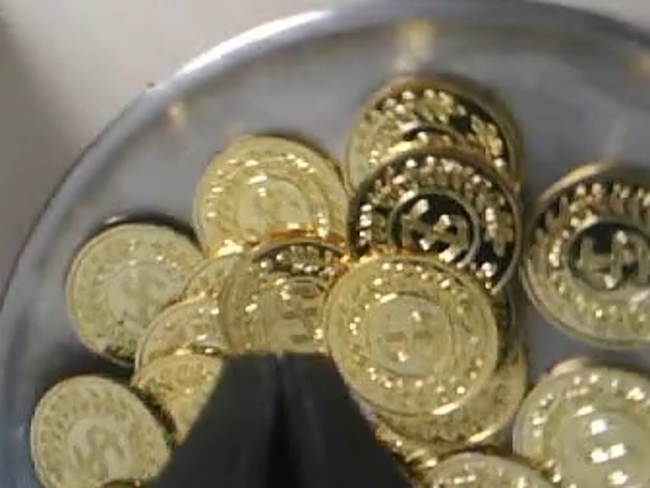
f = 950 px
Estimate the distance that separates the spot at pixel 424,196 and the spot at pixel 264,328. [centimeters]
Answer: Best guess: 4.4 cm.
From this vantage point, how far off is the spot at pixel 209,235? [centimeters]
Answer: Close to 20.1 cm.
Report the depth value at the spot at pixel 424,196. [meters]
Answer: Approximately 0.186 m.
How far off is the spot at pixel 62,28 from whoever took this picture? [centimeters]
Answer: That's 20.9 cm.
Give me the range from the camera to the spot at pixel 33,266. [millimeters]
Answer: Roughly 205 mm from the viewpoint.
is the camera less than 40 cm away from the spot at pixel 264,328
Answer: Yes.
